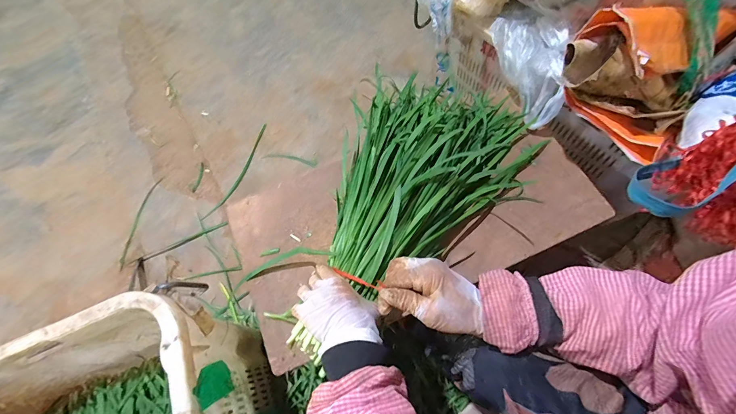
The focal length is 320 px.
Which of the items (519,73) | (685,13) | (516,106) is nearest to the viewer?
(685,13)

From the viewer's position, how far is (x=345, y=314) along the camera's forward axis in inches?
14.24

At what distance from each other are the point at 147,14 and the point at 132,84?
0.350 m

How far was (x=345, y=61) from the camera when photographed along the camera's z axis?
105.7 cm

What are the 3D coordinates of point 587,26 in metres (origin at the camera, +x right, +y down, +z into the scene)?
(0.282, -0.232, 0.411)

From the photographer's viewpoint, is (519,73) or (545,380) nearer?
(545,380)

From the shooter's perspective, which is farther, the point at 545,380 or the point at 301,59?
the point at 301,59

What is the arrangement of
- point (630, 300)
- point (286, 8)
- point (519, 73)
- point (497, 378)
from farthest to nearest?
point (286, 8), point (519, 73), point (497, 378), point (630, 300)

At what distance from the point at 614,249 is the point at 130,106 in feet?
4.659

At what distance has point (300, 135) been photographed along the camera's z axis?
3.154 ft

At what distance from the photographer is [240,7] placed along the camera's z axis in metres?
1.163

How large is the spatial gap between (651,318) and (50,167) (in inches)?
54.60

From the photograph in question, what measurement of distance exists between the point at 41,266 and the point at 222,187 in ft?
1.644

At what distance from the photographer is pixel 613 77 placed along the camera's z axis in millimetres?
417

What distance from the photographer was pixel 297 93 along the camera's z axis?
101.7 centimetres

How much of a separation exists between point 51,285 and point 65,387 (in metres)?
0.398

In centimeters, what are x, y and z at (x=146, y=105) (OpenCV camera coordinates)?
(-71.5, -32.9, 103.5)

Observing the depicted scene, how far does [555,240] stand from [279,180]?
68.8 centimetres

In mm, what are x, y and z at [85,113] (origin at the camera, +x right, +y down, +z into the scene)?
(-883, -293, 1002)

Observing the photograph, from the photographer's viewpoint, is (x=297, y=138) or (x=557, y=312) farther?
(x=297, y=138)

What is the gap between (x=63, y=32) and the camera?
1.163 meters

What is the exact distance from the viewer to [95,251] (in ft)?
2.801

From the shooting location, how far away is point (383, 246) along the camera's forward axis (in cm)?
43.5
